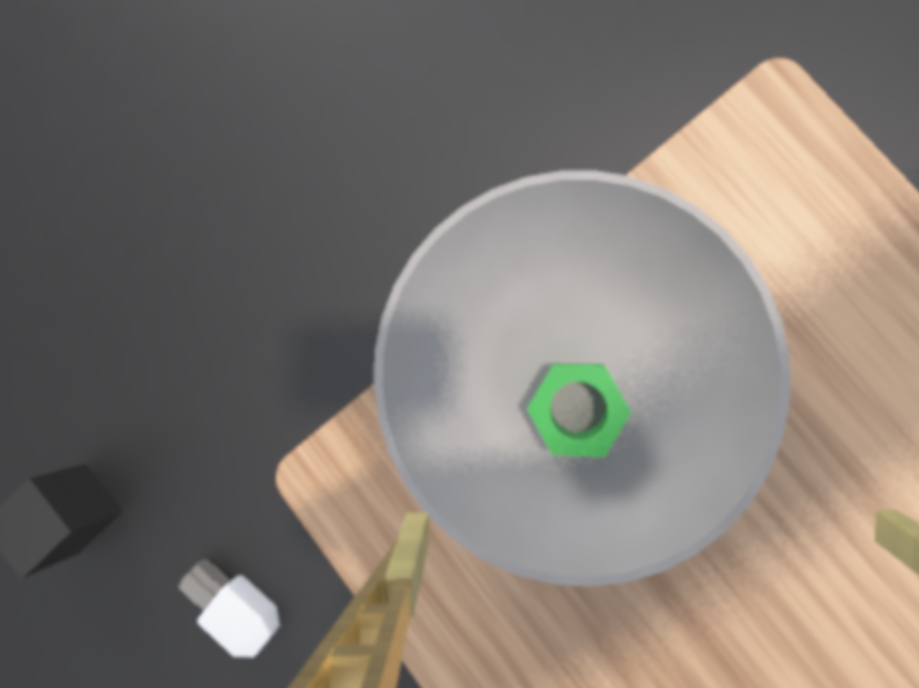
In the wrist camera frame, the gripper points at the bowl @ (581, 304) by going up.
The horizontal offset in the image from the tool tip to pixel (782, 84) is 76 millimetres to the right.
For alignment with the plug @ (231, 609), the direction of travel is left.
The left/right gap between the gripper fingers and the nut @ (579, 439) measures 6 millimetres to the left.
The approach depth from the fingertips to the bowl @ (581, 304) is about 101 millimetres.
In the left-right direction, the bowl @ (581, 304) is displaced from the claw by 2 millimetres to the left.
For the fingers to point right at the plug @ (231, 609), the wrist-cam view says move down.
